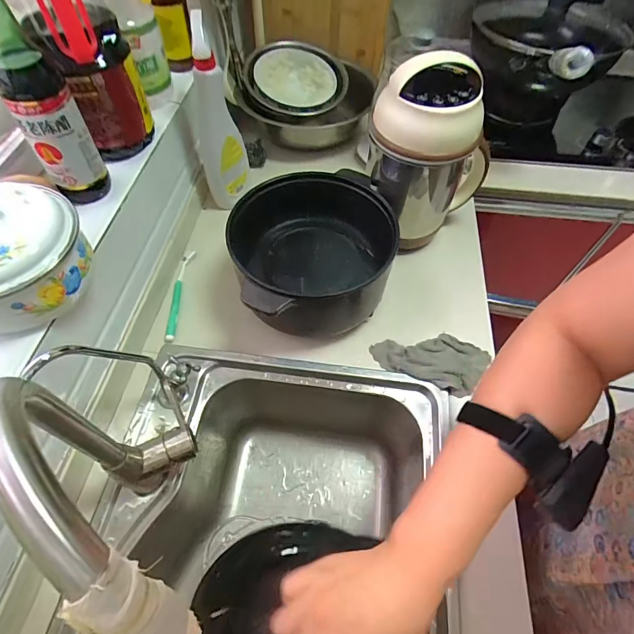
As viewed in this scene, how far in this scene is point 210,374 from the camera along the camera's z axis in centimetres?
58.2

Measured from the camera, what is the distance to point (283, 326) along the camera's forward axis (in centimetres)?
57.9

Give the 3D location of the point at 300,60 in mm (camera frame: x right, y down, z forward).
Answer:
(-42, -658, 997)

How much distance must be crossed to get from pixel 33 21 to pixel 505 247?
99.1cm

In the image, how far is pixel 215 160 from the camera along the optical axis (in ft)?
2.45

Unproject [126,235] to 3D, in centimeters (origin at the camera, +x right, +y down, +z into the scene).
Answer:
(-37.3, -15.9, 76.3)

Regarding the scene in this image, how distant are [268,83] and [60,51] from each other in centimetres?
58.4

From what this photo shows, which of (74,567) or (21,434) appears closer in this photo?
(74,567)

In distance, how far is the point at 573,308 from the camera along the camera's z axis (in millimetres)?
304

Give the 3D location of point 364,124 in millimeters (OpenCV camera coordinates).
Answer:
(105, -427, 861)

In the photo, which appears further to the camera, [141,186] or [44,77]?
[141,186]

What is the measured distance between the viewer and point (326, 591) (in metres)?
0.30

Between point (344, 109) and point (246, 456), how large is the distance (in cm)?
82.1

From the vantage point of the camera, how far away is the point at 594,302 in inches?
11.28

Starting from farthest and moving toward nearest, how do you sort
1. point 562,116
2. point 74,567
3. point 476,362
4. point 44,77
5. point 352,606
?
point 562,116
point 476,362
point 44,77
point 352,606
point 74,567

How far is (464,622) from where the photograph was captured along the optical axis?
44.9 cm

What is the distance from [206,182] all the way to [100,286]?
0.29 metres

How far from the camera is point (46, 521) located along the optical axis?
6.84 inches

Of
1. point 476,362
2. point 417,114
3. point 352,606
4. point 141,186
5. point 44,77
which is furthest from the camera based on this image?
point 141,186

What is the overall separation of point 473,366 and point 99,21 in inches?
26.79

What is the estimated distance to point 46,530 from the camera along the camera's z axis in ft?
0.57

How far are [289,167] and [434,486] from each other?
792mm
